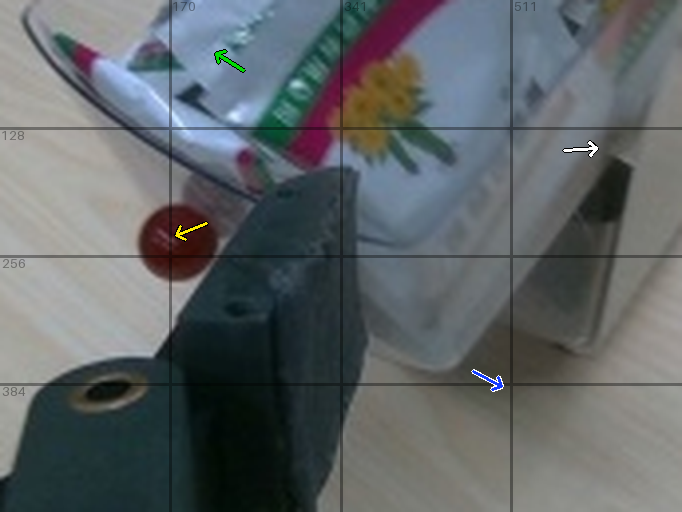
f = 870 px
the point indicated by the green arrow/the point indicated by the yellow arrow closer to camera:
point indicated by the green arrow
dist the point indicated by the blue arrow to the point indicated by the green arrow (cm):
17.6
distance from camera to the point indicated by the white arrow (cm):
21.1
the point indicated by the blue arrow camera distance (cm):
30.1
